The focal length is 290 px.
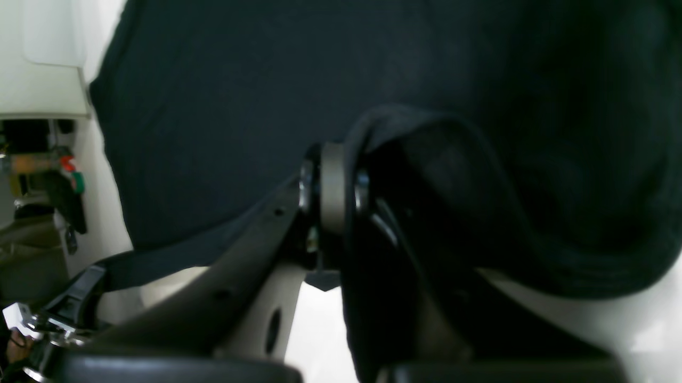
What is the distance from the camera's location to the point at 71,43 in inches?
21.35

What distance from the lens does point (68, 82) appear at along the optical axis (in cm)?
54.9

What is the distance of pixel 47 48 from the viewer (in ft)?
1.719

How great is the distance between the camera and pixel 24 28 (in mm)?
499

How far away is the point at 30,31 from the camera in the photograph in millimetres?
504

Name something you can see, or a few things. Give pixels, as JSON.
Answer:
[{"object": "T-shirt", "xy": [240, 80]}]

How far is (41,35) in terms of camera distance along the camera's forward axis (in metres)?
0.516

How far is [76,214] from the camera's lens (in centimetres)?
72.3

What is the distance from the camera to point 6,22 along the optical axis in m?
0.484
